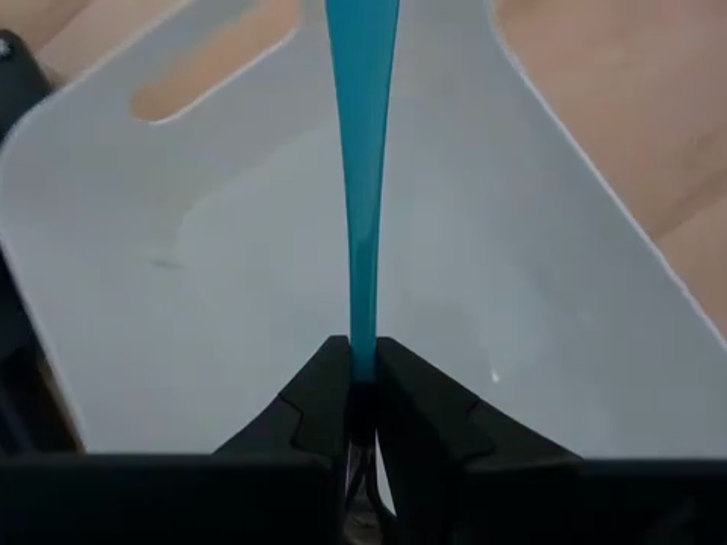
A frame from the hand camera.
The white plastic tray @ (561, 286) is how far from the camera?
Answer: 17.6 cm
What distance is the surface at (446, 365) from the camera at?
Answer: 17.7 cm
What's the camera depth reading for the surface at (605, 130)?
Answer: 18.1 cm
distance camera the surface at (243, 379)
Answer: 18.4 cm
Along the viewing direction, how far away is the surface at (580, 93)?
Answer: 18.4 cm
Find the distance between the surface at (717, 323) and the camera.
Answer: 17.0 cm
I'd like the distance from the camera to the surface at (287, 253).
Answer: 18.8 cm
